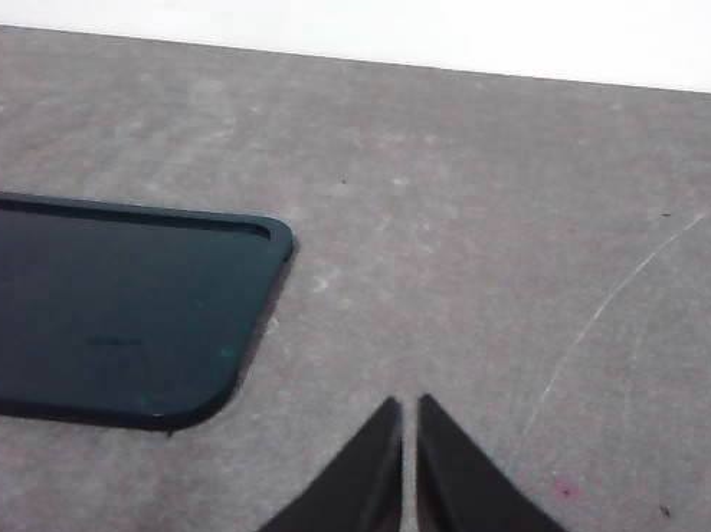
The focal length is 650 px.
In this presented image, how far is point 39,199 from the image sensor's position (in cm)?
41.4

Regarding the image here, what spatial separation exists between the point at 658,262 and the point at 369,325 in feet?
0.630

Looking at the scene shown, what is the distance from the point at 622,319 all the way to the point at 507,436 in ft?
0.370

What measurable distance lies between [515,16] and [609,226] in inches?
12.65

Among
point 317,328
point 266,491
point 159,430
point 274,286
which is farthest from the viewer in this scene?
point 274,286

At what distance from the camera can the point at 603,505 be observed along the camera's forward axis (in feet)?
0.800

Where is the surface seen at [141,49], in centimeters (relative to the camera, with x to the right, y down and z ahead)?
(-22.0, -22.5, 69.4)

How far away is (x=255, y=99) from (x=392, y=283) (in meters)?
0.301

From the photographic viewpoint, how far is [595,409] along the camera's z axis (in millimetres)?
286

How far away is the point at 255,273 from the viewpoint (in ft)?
1.168

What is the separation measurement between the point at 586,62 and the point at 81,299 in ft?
1.800

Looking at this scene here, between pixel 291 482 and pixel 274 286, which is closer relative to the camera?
pixel 291 482

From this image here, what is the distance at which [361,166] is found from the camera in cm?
48.6

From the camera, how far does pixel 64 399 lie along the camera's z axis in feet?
0.912

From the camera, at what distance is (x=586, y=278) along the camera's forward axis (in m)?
0.372

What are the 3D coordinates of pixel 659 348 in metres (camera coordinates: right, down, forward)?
(0.155, 0.042, 0.321)

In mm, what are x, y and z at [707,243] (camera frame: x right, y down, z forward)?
(230, -15, 410)

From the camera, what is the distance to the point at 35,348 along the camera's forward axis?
30.5cm

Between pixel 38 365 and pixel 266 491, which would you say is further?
pixel 38 365

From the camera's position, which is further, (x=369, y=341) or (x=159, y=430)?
(x=369, y=341)

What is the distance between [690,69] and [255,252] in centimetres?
52.5

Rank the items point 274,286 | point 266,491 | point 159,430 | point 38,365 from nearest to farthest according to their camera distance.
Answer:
point 266,491 < point 159,430 < point 38,365 < point 274,286

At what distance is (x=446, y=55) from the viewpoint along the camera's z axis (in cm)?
68.2
